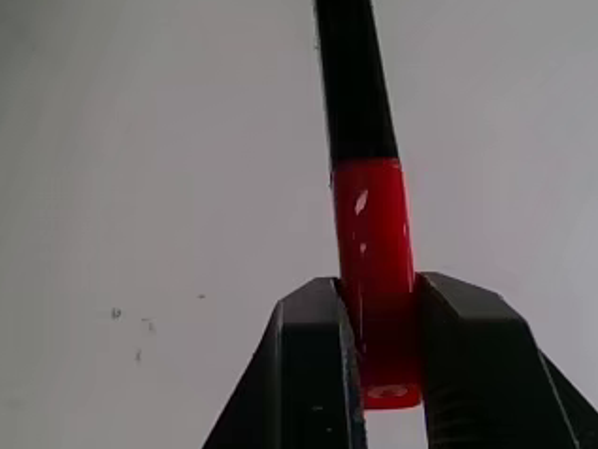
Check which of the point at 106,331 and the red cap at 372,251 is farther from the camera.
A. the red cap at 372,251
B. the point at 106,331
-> B
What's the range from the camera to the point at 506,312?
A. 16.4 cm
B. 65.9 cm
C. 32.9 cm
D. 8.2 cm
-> D
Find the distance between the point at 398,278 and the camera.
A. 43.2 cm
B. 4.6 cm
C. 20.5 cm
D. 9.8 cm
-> D
